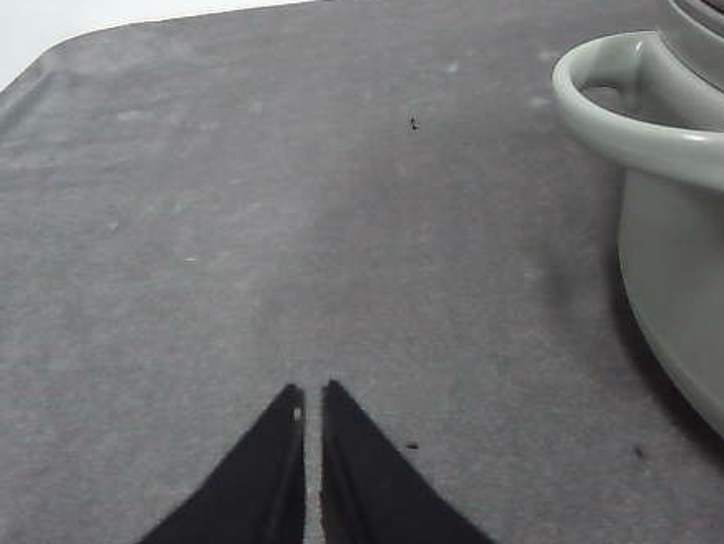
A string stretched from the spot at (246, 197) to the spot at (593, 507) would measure 10.1 in.
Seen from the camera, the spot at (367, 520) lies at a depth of 3.3 in.
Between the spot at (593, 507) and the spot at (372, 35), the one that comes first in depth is the spot at (593, 507).
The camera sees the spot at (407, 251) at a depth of 14.3 in.
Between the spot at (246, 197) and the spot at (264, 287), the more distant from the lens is the spot at (246, 197).
